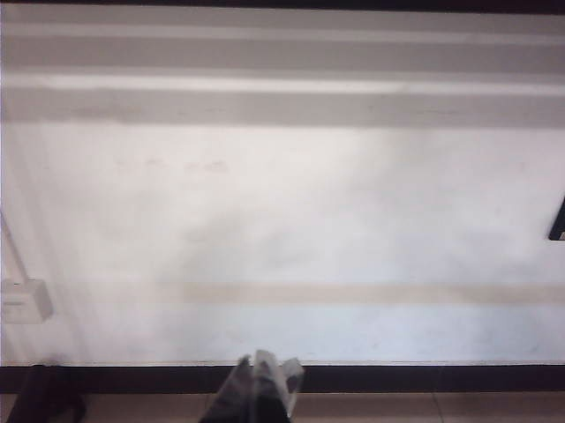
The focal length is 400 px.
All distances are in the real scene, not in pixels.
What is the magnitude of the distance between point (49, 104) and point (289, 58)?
403 mm

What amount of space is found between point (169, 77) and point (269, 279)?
1.501 ft

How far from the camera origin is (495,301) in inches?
36.59

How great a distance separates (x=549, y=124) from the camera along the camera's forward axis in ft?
2.321

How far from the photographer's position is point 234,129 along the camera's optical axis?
2.285 ft

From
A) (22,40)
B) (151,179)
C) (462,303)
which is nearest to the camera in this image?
(22,40)

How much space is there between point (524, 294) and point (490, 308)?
8.0cm

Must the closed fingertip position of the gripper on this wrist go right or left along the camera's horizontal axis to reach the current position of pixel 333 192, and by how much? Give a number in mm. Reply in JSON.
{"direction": "right", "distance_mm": 92}

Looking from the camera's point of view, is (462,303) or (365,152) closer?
(365,152)

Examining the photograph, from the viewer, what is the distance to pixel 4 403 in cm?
105.8

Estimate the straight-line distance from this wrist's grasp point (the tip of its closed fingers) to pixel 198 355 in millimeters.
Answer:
1007

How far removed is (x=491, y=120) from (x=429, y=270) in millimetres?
337

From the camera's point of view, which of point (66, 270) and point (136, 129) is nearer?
point (136, 129)

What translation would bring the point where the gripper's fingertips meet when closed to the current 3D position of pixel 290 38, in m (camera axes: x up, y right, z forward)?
(0.309, 0.009, 0.530)

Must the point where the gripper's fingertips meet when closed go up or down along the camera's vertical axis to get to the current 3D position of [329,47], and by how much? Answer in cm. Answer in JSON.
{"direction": "up", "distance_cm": 29.9}

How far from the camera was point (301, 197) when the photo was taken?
0.770 metres

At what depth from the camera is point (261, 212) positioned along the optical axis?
78.6 cm

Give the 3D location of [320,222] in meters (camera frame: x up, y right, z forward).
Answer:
(-0.020, 0.062, 0.801)

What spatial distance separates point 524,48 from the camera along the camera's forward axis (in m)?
0.641

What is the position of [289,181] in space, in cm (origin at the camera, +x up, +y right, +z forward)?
(5.8, -0.2, 75.2)

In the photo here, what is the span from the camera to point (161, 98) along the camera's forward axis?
0.667 metres

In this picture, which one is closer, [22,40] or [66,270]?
[22,40]

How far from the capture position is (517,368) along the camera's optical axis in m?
1.052

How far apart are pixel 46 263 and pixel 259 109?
22.28 inches

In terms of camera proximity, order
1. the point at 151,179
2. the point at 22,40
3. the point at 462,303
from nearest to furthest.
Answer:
1. the point at 22,40
2. the point at 151,179
3. the point at 462,303

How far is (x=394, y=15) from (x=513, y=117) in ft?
0.919

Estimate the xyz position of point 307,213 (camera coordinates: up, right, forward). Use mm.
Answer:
(-2, 35, 790)
